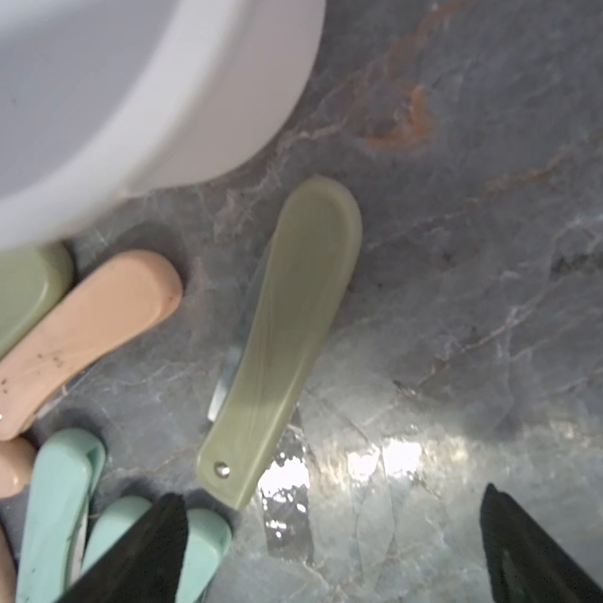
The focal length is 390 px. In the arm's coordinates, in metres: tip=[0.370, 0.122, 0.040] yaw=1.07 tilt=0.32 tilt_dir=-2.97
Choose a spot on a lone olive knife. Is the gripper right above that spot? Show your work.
Lone olive knife: pixel (284, 345)
Where the gripper would land: (348, 452)
Error right in the picture ≈ -0.019 m
Error up in the picture ≈ 0.032 m
Picture right, in the arm's axes = (cos(yaw), sin(yaw)) = (cos(1.07), sin(1.07)) = (0.480, 0.877)
Picture up, in the arm's axes = (-sin(yaw), cos(yaw)) = (-0.877, 0.480)
Move = error right × picture right + error up × picture up = -0.019 × (0.480, 0.877) + 0.032 × (-0.877, 0.480) = (-0.037, -0.001) m
Goal = tip + move = (0.370, 0.122) + (-0.037, -0.001) = (0.333, 0.121) m
Length of the move = √((-0.037)² + (-0.001)²) = 0.037 m
Lined up (within 0.02 m)? 0.037 ≥ 0.02, so no
